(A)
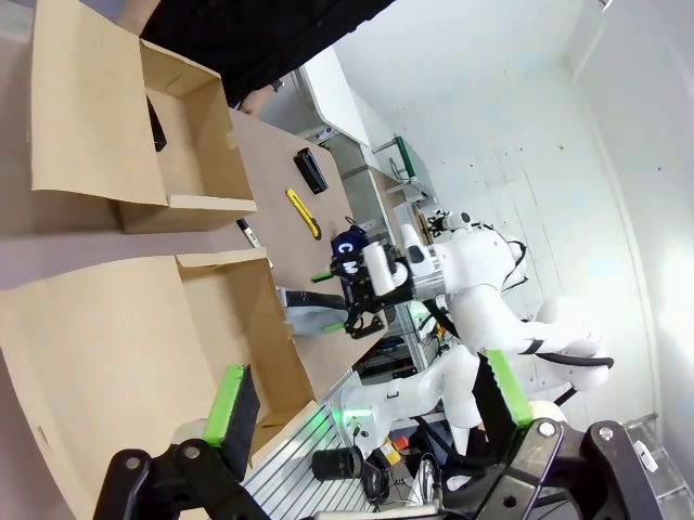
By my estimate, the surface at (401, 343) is 2.22 metres from the camera.
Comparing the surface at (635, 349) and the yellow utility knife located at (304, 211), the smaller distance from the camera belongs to the yellow utility knife located at (304, 211).
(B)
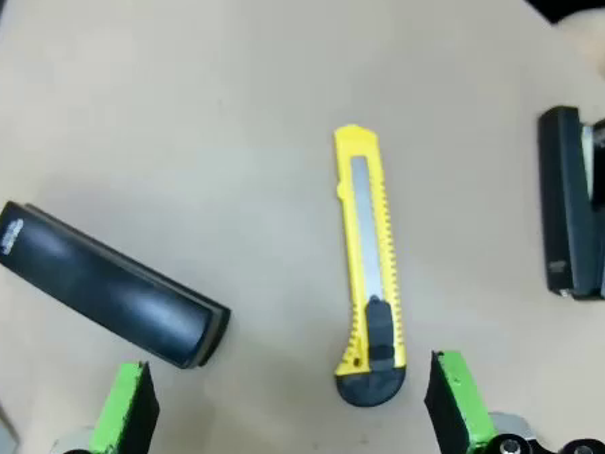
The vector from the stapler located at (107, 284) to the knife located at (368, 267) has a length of 0.13 metres.
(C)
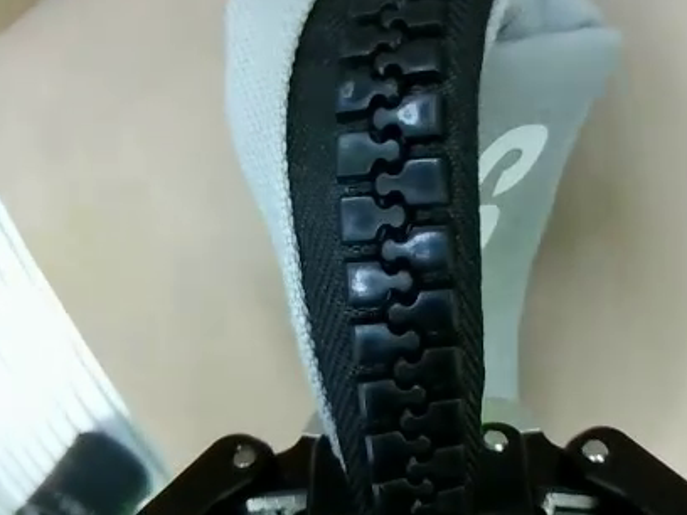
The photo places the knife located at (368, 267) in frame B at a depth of 0.25 metres.
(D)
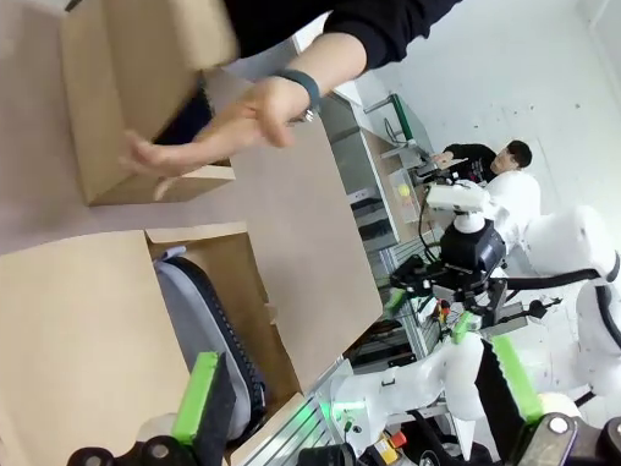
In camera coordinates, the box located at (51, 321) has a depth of 0.29 metres.
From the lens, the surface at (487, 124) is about 3.14 metres away.
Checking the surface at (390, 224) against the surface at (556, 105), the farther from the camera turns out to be the surface at (556, 105).
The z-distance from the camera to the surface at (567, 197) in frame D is 2.88 metres.
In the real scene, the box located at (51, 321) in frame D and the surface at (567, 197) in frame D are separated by 3.35 metres, point to point.
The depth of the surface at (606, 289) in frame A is 2.82 metres.
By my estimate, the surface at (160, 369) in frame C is 0.24 metres from the camera.
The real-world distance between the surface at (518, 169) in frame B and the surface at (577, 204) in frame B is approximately 0.04 metres.
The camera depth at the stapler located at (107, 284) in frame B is 0.20 metres.
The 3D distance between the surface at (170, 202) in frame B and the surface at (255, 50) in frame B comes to 0.10 metres.
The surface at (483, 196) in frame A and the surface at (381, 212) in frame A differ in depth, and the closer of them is the surface at (381, 212) in frame A.
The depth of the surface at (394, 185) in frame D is 2.12 metres.
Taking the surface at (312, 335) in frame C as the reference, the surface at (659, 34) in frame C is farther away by 0.07 metres.
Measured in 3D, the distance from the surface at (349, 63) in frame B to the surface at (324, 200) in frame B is 0.08 metres.
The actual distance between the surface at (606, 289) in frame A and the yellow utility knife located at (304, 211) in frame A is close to 3.00 metres.
